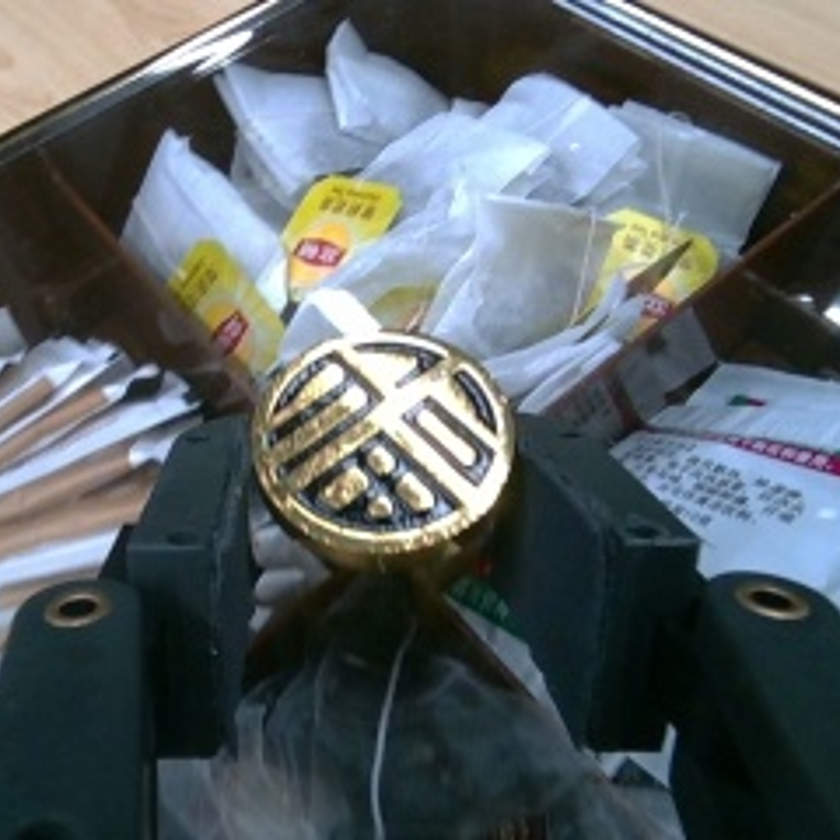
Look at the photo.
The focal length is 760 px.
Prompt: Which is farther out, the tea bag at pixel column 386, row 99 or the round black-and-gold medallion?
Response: tea bag

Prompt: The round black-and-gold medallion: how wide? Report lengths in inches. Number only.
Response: 1.2

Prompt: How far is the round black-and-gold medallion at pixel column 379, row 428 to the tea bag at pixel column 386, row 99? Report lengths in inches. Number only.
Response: 5.4

